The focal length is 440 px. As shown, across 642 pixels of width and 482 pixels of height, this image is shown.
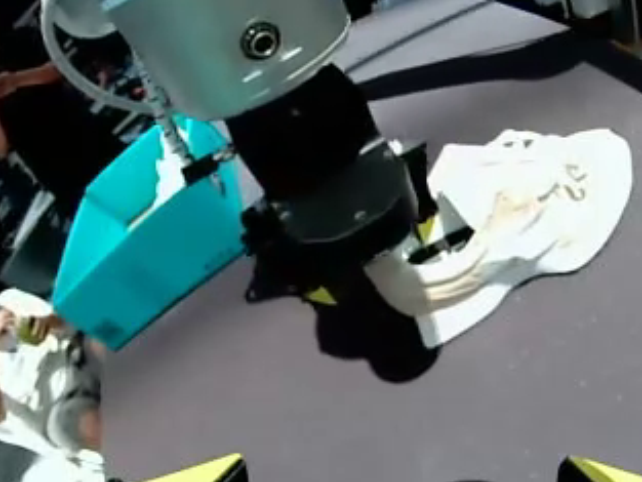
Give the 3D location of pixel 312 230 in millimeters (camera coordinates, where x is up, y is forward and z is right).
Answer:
(5, 207, -4)

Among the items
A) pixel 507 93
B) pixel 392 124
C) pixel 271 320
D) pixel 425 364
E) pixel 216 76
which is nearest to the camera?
pixel 216 76

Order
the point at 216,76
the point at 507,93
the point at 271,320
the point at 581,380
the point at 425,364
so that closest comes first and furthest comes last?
the point at 216,76 < the point at 581,380 < the point at 425,364 < the point at 271,320 < the point at 507,93

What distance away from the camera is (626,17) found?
1501 millimetres

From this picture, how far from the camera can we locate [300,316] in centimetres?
48.2

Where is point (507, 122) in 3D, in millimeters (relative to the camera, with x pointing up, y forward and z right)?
(162, 517, 236)

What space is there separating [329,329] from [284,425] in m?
0.111

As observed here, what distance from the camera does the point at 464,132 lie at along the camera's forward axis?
544 millimetres

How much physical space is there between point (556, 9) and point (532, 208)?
2.214 meters

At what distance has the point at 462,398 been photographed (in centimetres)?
32.7

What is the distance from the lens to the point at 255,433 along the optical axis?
41.3 cm

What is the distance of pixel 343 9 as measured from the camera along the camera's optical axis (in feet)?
0.606

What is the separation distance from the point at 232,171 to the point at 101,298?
1.061ft

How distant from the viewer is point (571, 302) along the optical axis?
327 millimetres

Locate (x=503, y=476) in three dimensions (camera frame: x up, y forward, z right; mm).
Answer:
(-176, 269, 132)

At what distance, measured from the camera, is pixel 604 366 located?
0.912 feet

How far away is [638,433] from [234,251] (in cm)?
53.3

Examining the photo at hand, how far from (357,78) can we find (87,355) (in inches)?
47.85

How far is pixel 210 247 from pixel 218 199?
0.223ft

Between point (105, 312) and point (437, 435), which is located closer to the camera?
point (437, 435)

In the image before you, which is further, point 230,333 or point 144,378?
point 144,378

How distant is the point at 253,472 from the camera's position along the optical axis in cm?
38.5

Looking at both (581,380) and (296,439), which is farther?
(296,439)
